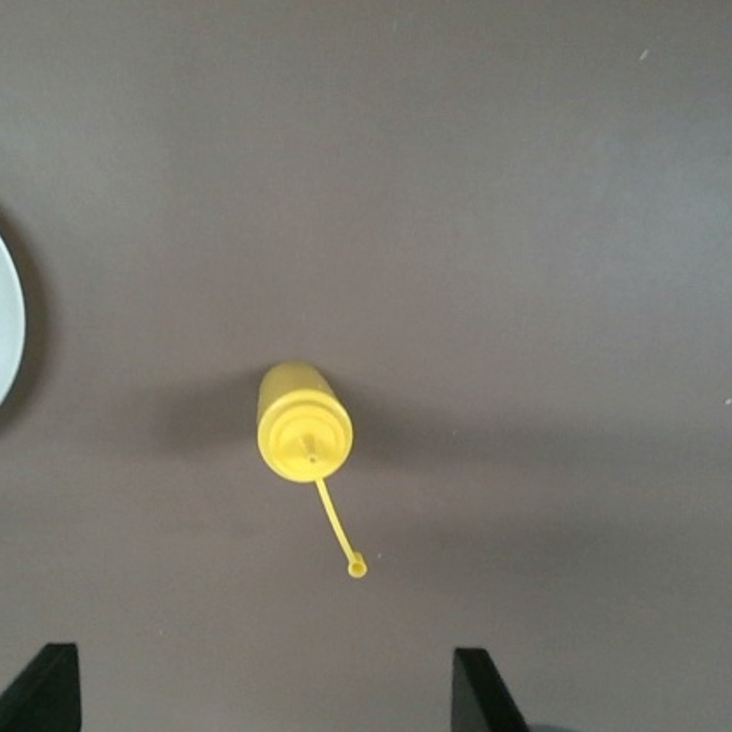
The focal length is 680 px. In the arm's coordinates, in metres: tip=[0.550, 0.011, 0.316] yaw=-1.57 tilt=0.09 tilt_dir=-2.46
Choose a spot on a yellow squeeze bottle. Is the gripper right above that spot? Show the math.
Yellow squeeze bottle: pixel (305, 434)
Where the gripper would land: (268, 421)
Error right in the image ≈ 0.018 m
Error up in the image ≈ 0.021 m
Image right, in the arm's axes = (cos(yaw), sin(yaw)) = (cos(-1.57), sin(-1.57)) = (0.001, -1.000)
Image up, in the arm's axes = (-sin(yaw), cos(yaw)) = (1.000, 0.001)
Move = error right × image right + error up × image up = 0.018 × (0.001, -1.000) + 0.021 × (1.000, 0.001) = (0.021, -0.018) m
Target = tip + move = (0.550, 0.011) + (0.021, -0.018) = (0.571, -0.007) m
Distance to move = √(0.021² + (-0.018)²) = 0.028 m
Lined up (within 0.02 m)? 0.028 ≥ 0.02, so no
